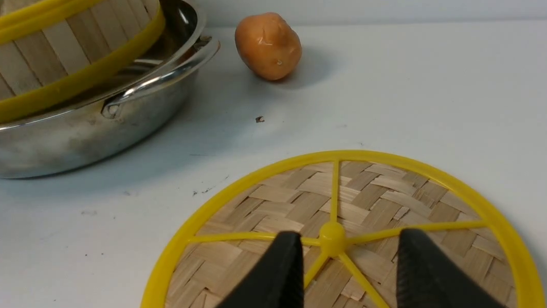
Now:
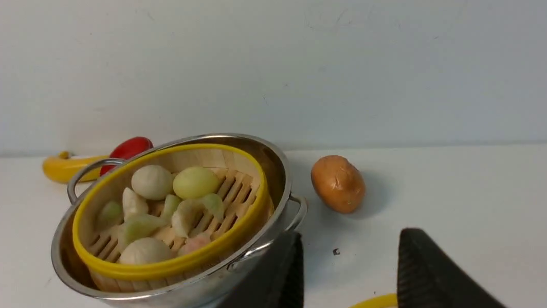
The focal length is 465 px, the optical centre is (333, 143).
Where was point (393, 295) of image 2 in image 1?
[324, 154]
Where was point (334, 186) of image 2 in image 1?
[261, 41]
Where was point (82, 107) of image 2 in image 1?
out of view
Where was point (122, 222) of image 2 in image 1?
out of view
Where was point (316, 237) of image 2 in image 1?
[237, 105]
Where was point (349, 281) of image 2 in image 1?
[271, 147]
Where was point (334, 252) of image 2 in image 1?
[257, 119]
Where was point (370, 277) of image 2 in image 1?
[298, 143]
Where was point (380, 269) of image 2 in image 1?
[311, 135]
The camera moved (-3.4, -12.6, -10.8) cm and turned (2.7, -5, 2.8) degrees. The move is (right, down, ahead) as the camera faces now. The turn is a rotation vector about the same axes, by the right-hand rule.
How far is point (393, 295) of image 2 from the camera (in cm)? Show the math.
Match in image 1: (324, 154)
Lens distortion: small
Corrected for the turn = (324, 154) rotated by (-2.7, 5, -2.8) degrees = (366, 175)
Parallax in y = 175 - 295 = -120 px
Pixels from centre = 175 - 143 = 32 px
Depth = (focal length × move down - pixels from centre × move ahead) / parallax = (465 × (-12.6) - 32 × (-10.8)) / (-120) = (-5859 - (-345.6)) / (-120) = -5513.4 / (-120) = 45.9 cm
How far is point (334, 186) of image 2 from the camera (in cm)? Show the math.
Match in image 1: (261, 41)
Lens distortion: small
Corrected for the turn = (261, 41) rotated by (-2.7, 5, -2.8) degrees = (298, 67)
Parallax in y = 67 - 186 = -119 px
Pixels from centre = 67 - 143 = -76 px
Depth = (focal length × move down - pixels from centre × move ahead) / parallax = (465 × (-12.6) - (-76) × (-10.8)) / (-119) = (-5859 - 820.8) / (-119) = -6679.8 / (-119) = 56.1 cm
